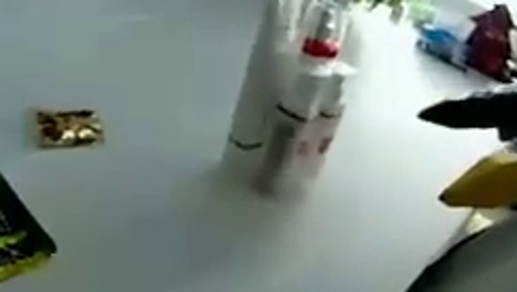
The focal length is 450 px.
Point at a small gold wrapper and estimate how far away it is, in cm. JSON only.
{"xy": [62, 128], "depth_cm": 41.2}
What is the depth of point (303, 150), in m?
0.376
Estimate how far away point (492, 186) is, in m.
0.200
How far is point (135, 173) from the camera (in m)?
0.382
